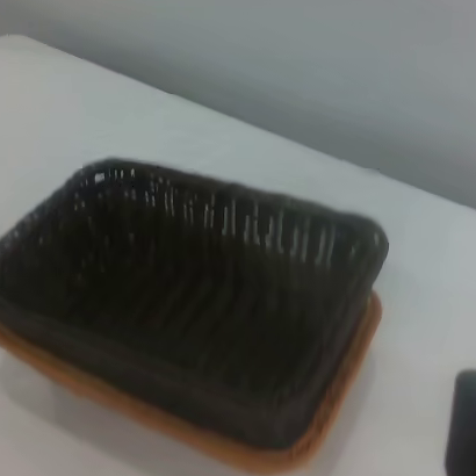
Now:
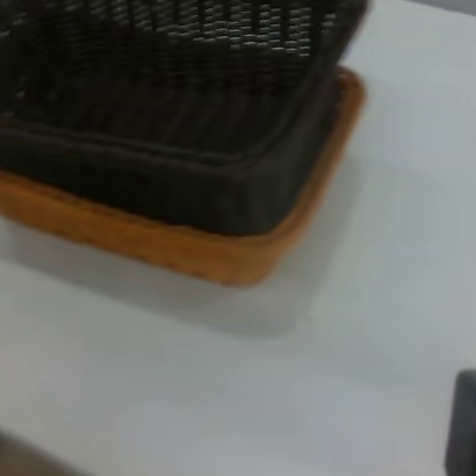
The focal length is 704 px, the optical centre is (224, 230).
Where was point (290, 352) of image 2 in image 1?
out of view
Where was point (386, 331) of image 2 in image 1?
out of view
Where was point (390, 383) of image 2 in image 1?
out of view
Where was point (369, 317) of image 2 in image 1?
out of view
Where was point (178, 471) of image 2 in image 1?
out of view
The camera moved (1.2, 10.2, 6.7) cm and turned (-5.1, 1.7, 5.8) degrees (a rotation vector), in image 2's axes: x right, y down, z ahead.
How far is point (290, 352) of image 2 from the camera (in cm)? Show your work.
Match in image 1: out of view, so can't triangulate
Depth by eye ≈ 48.2 cm
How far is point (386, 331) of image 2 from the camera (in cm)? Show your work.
Match in image 1: out of view, so can't triangulate
Depth by eye ≈ 48.6 cm
